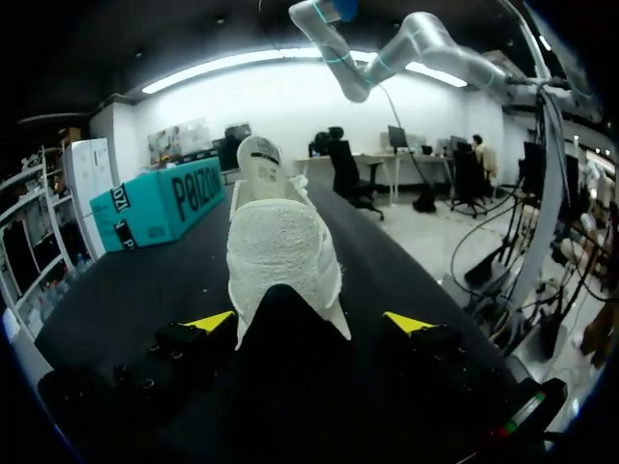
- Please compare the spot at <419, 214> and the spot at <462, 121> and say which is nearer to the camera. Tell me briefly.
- That would be the spot at <419, 214>.
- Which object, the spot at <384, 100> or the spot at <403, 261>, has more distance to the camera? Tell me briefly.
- Looks like the spot at <384, 100>.
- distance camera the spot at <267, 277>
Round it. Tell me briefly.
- Looks like 0.1 meters.
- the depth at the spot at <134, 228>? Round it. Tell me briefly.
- Maybe 0.3 meters.
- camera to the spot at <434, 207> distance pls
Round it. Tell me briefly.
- I'd estimate 2.5 meters.
